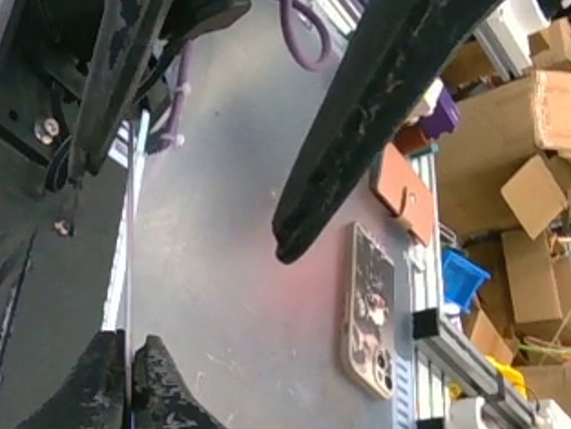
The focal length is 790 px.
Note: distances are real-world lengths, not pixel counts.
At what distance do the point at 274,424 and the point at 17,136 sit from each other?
0.868 feet

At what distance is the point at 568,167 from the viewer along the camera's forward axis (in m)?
3.31

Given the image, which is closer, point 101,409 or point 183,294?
point 101,409

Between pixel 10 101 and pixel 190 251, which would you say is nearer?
pixel 10 101

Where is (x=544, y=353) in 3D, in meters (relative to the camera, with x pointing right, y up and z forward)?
(1.015, -0.562, 3.363)

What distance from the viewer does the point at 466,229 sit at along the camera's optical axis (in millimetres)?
3401

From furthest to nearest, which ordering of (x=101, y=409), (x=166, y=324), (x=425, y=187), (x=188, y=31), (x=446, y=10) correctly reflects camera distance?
(x=425, y=187) > (x=166, y=324) > (x=188, y=31) > (x=446, y=10) > (x=101, y=409)

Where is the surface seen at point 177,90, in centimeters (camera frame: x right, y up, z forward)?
(-7.6, 8.6, 54.6)

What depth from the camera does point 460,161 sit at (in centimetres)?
329.9

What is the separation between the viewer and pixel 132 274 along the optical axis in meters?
0.44

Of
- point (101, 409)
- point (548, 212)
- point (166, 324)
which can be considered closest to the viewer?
point (101, 409)

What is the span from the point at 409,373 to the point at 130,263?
370mm

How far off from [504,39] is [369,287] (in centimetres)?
79.2

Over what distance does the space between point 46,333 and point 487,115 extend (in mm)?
3008

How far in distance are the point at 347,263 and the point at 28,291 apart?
368 millimetres

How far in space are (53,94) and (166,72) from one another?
133 millimetres

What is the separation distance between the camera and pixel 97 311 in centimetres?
41.4

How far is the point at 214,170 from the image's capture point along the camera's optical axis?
56.1cm

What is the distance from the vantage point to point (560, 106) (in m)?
3.25

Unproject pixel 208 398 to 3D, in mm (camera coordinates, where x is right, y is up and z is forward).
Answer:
(-48, -114, 481)

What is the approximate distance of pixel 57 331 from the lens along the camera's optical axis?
385 millimetres

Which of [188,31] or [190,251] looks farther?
[190,251]

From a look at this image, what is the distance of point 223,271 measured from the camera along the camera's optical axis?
0.54 metres
